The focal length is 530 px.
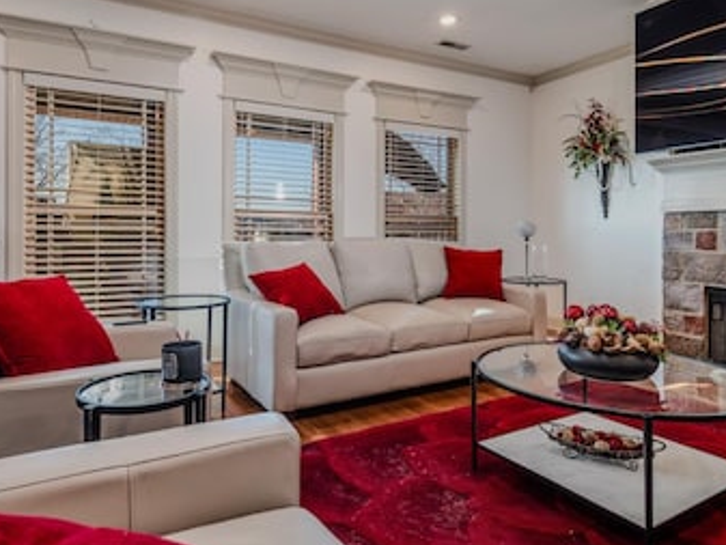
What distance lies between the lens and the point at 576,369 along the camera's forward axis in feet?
6.87

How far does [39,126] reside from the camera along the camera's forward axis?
135 inches

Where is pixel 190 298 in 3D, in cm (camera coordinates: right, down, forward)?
(-117, 16, 368)

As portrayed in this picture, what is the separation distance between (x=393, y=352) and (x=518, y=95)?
11.5 ft

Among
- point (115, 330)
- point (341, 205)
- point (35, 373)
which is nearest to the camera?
point (35, 373)

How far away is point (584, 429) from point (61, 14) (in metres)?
3.88

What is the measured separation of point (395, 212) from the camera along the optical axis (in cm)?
489

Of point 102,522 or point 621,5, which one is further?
point 621,5

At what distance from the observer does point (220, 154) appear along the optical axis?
3.99 meters

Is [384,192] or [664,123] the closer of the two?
[664,123]

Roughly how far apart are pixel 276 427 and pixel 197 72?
337 cm

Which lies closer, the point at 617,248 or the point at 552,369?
the point at 552,369

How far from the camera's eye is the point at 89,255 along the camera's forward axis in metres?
3.63

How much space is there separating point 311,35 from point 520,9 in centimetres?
166

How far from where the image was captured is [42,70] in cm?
336

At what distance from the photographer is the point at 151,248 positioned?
3.82m

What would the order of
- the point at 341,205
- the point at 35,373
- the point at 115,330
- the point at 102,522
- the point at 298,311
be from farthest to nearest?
the point at 341,205
the point at 298,311
the point at 115,330
the point at 35,373
the point at 102,522

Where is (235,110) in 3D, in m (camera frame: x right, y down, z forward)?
(-0.97, -1.26, 4.02)

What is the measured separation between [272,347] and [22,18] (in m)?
2.63

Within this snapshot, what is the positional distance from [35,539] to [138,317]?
3.60 m

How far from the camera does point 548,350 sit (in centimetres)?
261

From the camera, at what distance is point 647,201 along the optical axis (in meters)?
4.39

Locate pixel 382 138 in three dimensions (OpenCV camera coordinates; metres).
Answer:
(0.18, -1.21, 4.68)
